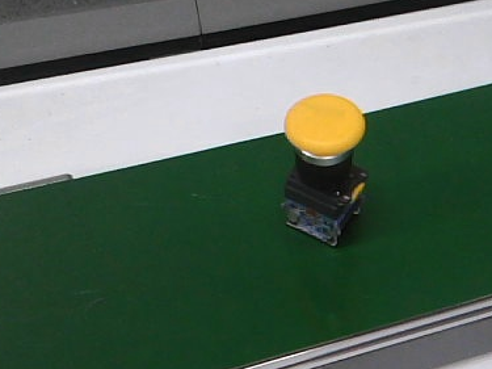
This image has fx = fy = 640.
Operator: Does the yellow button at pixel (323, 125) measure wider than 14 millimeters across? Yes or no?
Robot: Yes
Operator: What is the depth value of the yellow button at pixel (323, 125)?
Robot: 286 millimeters
